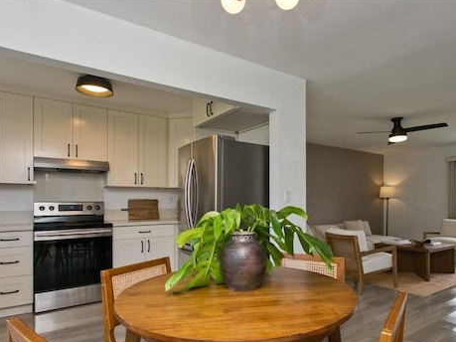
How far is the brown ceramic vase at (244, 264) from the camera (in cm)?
131.6
